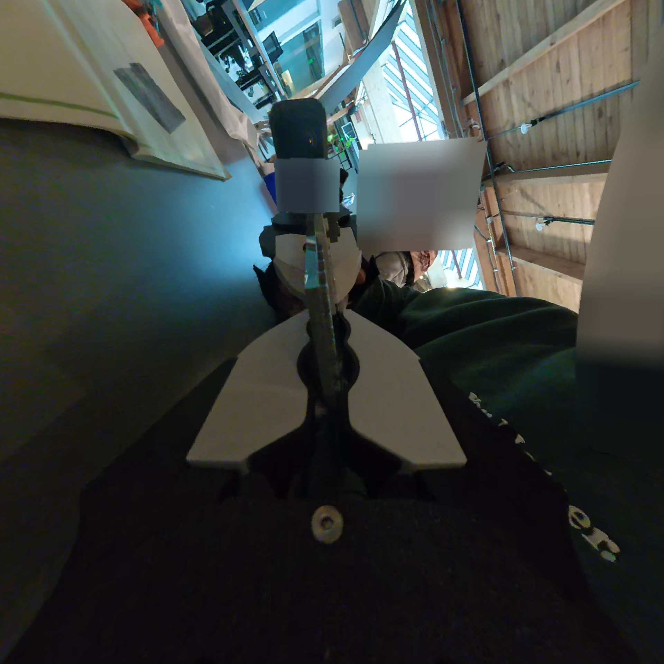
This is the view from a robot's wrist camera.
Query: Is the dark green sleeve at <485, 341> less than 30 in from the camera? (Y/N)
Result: Y.
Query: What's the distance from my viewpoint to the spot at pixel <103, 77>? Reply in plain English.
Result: The camera is separated from the spot at pixel <103, 77> by 7.8 in.
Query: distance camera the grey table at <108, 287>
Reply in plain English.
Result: In camera coordinates, the grey table at <108, 287> has a depth of 5.4 in.
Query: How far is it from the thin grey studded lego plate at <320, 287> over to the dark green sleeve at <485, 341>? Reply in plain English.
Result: Straight-line distance, the thin grey studded lego plate at <320, 287> to the dark green sleeve at <485, 341>: 11.3 in.
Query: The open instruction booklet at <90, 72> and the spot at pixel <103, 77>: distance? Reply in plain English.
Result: The spot at pixel <103, 77> lies at a distance from the open instruction booklet at <90, 72> of about 2.0 in.
